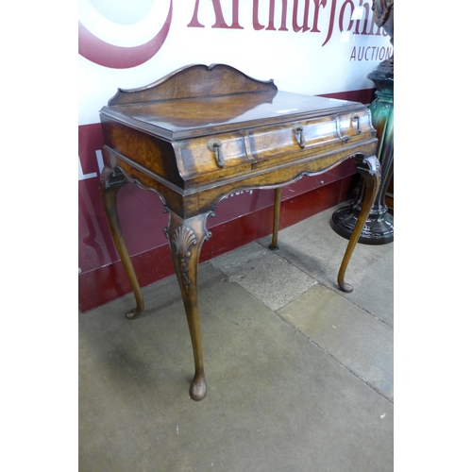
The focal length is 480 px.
Looking through the camera, the cabriole leg at column 189, row 282 is about 1.3 m away.
